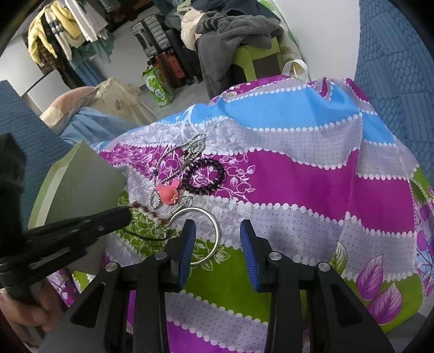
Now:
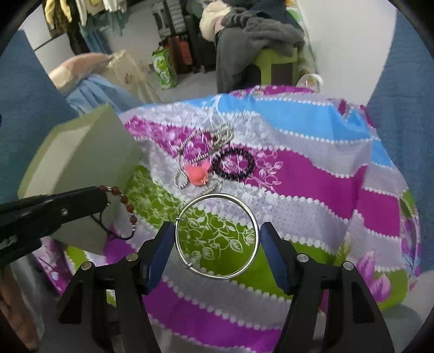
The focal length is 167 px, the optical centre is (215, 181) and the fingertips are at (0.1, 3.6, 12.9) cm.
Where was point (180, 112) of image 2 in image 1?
[155, 132]
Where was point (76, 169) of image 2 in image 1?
[64, 203]
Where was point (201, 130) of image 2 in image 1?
[173, 147]
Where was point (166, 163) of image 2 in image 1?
[142, 186]
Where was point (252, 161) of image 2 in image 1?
[221, 171]
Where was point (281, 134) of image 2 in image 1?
[255, 133]
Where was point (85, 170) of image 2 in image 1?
[72, 203]
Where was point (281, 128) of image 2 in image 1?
[255, 126]
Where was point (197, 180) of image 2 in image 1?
[168, 199]
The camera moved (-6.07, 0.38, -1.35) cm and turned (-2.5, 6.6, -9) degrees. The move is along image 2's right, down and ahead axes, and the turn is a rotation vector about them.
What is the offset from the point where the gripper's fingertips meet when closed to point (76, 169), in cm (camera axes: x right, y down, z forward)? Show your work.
Same point in image 1: (64, 203)
Lens distortion: too large to triangulate
Depth by eye ≈ 13.3 cm
Right of the camera ≈ -15.0 cm
Down from the camera ≈ -1.2 cm
Offset = (right, down, depth) - fingertips = (-15.0, -1.2, 13.3) - (0.1, 3.6, 12.9) = (-15.1, -4.8, 0.4) cm
Would closing now pinch that exact spot? no
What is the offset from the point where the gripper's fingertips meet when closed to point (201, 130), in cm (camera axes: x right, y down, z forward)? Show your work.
Same point in image 1: (173, 147)
Lens distortion: small
Corrected for the turn = (173, 147) rotated by (2.5, -6.6, 9) degrees = (158, 130)
Disparity in x = 158 - 201 = -43 px
Pixels from centre = 158 - 215 = -57 px
Depth = (focal length · move right - pixels from centre · move ahead) / disparity = (167 · (-6.07) - (-57) · (-1.35)) / (-43) = (-1013.69 - 76.95) / (-43) = -1090.64 / (-43) = 25.4 cm
Right of the camera ≈ -2.2 cm
Down from the camera ≈ -7.9 cm
Offset = (right, down, depth) - fingertips = (-2.2, -7.9, 25.4) - (0.1, 3.6, 12.9) = (-2.3, -11.5, 12.5) cm
Would closing now pinch that exact spot? no
